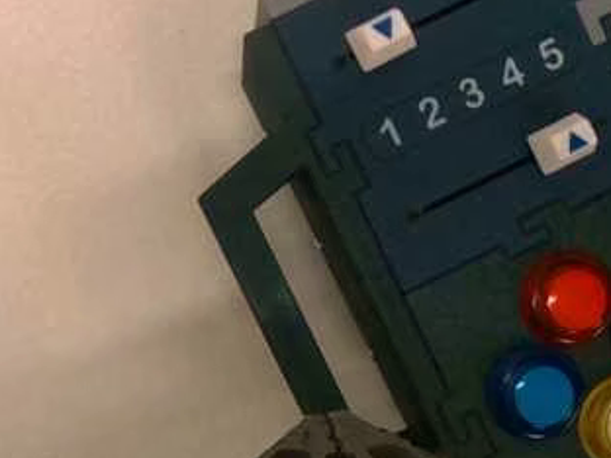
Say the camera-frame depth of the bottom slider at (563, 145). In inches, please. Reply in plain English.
I'd say 10.7 in.
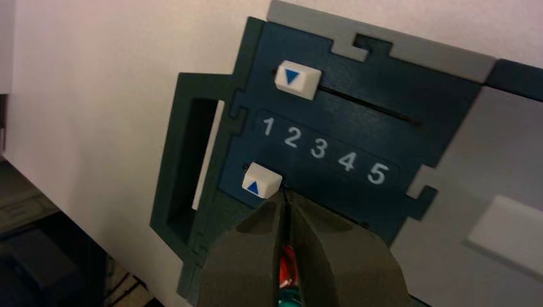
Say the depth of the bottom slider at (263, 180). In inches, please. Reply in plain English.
I'd say 5.5 in.
